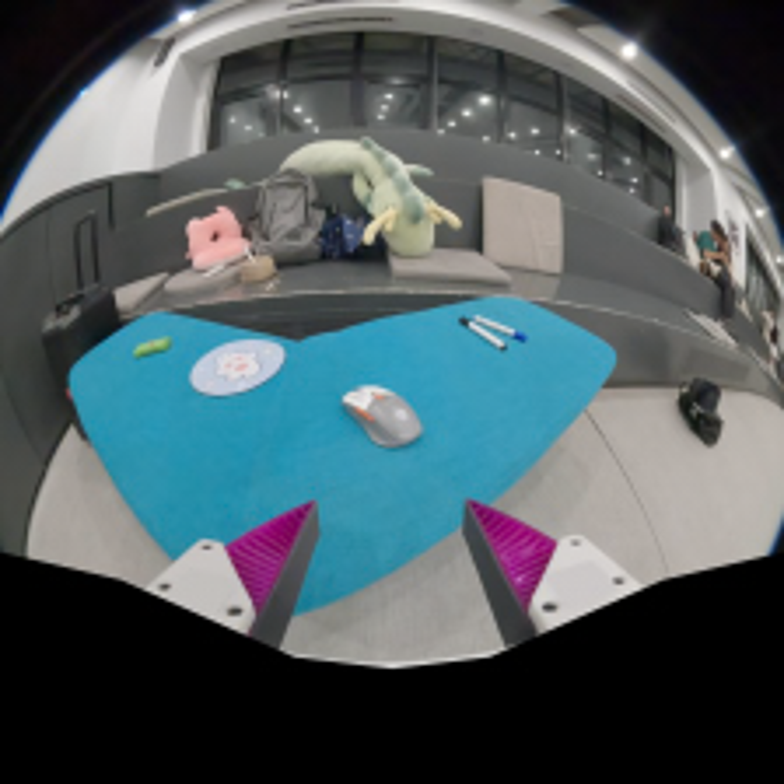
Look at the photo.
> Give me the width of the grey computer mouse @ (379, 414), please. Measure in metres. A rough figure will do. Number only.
0.06
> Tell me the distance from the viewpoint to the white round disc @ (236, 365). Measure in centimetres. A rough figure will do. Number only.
54
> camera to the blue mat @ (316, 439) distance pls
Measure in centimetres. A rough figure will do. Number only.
40
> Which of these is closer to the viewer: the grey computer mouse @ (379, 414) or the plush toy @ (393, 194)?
grey computer mouse
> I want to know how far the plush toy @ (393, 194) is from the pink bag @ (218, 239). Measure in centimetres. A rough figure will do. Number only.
85
